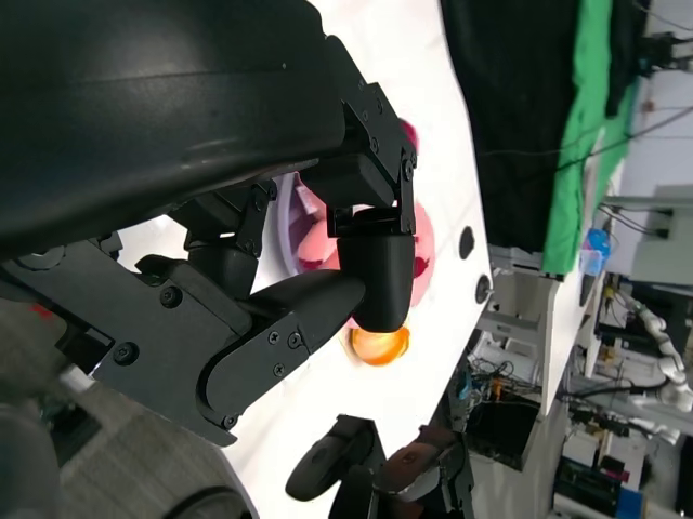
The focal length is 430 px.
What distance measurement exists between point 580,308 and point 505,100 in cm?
96.1

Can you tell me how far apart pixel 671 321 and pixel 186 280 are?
2.68 meters

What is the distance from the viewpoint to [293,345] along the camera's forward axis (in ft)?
0.35

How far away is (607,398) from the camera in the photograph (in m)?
2.30

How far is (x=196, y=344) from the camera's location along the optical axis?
0.09 m

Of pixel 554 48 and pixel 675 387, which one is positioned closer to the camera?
pixel 554 48

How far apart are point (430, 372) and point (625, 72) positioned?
951mm

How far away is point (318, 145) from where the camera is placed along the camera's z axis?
0.09 m

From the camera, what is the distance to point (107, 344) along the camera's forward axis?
74 mm

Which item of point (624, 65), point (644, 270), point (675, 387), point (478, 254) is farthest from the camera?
point (675, 387)

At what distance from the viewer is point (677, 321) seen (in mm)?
2146

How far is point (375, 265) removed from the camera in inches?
5.75

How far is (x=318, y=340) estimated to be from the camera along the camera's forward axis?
0.382ft

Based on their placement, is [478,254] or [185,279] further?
[478,254]

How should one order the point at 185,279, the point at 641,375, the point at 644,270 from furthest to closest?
the point at 641,375
the point at 644,270
the point at 185,279

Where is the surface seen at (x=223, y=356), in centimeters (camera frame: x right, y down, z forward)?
(-2.7, 2.1, 9.1)

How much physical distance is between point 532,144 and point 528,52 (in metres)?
0.18

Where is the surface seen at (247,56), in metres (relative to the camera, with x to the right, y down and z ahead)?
(-0.018, -0.035, 0.072)

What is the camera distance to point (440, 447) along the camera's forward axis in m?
0.26

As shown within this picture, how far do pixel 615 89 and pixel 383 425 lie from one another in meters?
1.00

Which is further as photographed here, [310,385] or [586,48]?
[586,48]

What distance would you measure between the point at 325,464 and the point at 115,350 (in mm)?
224

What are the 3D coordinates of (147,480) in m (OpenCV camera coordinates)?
(-0.534, 0.579, 1.110)
